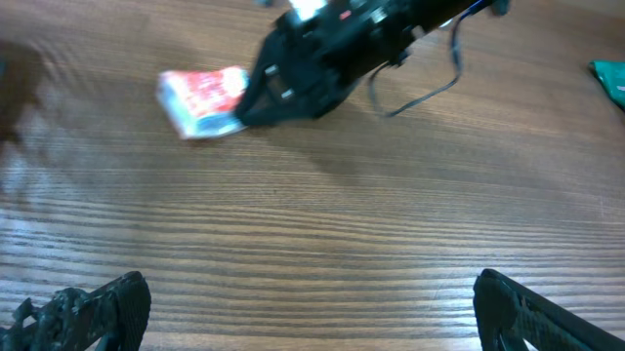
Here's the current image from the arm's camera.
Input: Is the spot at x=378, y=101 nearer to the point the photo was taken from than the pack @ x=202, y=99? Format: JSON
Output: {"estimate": false}
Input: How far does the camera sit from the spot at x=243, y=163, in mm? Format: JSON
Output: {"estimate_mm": 268}
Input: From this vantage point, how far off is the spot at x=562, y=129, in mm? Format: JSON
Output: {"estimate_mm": 421}
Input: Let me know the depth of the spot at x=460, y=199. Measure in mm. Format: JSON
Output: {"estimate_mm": 310}
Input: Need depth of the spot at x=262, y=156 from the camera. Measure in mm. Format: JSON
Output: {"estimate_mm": 276}
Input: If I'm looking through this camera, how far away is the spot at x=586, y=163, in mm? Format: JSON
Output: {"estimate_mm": 394}
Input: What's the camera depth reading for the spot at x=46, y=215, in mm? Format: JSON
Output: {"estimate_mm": 209}
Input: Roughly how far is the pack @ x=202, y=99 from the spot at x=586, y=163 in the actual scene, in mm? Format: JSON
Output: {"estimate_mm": 457}
